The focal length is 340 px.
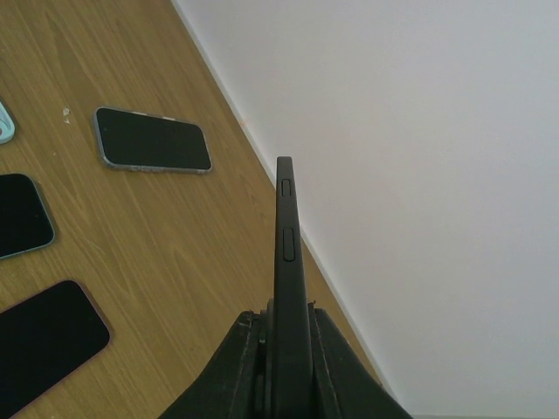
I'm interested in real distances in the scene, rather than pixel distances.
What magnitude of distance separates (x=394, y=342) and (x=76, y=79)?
2.015 ft

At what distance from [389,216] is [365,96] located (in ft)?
0.60

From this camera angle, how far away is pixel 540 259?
0.44 metres

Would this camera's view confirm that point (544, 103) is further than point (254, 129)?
No

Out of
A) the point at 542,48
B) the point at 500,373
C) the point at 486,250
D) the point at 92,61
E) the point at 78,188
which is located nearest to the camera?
the point at 78,188

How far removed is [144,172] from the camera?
404 millimetres

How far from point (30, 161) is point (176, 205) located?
154mm

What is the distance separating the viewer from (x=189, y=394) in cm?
5.4

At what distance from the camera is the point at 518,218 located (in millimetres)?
433

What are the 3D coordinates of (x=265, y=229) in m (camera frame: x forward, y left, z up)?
(0.523, 0.023, -0.028)

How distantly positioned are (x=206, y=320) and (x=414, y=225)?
0.32m

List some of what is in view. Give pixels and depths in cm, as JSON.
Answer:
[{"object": "black phone", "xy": [289, 253], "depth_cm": 10.1}]

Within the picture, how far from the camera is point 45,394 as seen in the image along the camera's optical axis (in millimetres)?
268

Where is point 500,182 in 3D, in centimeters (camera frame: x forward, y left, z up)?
(42.9, -27.9, 3.6)

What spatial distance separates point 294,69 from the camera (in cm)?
51.7

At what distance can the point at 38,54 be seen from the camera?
0.36 m

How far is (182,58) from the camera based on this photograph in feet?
1.71

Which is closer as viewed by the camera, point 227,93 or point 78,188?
point 78,188
